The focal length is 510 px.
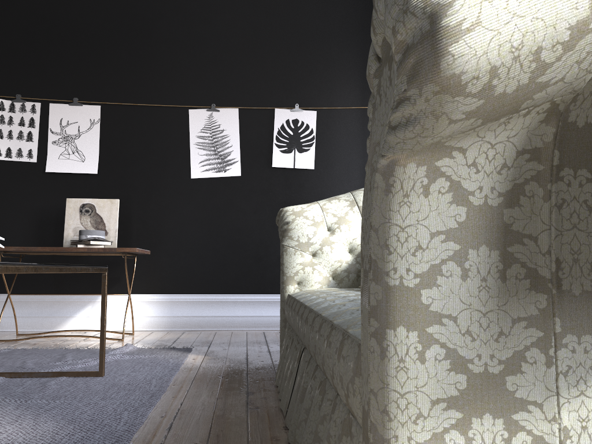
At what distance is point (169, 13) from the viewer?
4.89 m

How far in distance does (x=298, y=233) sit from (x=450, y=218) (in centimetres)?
226

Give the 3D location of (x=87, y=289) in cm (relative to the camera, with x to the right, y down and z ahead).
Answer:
(-188, 52, 463)

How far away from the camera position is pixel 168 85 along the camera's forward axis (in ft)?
15.9

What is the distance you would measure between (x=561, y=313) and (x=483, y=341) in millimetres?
122

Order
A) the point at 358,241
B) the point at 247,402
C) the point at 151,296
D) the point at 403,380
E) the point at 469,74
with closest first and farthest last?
1. the point at 469,74
2. the point at 403,380
3. the point at 247,402
4. the point at 358,241
5. the point at 151,296

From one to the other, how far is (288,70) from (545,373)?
4.60m

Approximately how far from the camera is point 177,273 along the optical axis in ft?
15.5

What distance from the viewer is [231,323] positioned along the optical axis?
15.4 ft

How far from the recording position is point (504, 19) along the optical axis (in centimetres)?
55

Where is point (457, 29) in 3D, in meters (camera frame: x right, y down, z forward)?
(0.17, -0.22, 0.55)

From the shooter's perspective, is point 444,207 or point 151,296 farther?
point 151,296

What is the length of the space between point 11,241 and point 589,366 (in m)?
4.87

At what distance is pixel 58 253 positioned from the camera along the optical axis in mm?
3938

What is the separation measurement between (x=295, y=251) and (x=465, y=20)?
243 cm

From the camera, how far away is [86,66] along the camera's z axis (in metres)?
4.78

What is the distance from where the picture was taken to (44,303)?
456 cm

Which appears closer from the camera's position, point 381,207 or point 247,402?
point 381,207

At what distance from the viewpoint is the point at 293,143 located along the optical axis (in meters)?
4.90

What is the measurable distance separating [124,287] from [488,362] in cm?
435

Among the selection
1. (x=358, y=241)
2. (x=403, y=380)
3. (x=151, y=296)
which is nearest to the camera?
(x=403, y=380)

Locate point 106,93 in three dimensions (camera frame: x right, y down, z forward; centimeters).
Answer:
(-177, -129, 477)

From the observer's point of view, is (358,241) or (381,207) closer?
(381,207)
